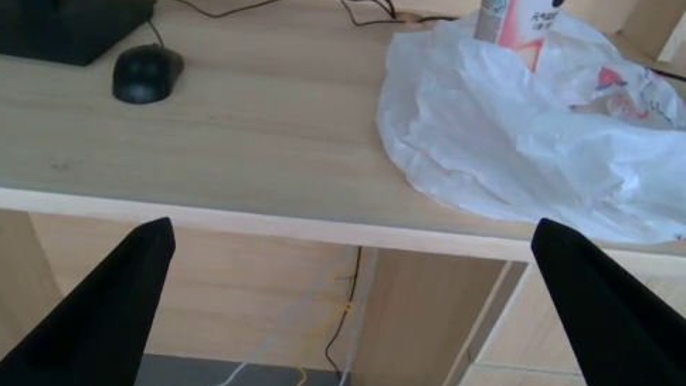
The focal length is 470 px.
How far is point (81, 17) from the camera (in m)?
0.499
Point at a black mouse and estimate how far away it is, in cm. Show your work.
Position in the image: (148, 64)
Endpoints: (115, 64), (173, 84)
Apparent size = sqrt((173 - 115)^2 + (84 - 64)^2) = 61 px
Real size ≈ 5.0 cm
Distance = focal length * real size / apparent size = 470 * 5.0 / 61 = 38.5 cm
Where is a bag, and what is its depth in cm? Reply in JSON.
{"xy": [573, 144], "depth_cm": 24.9}
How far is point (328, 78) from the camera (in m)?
0.468
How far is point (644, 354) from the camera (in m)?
0.086
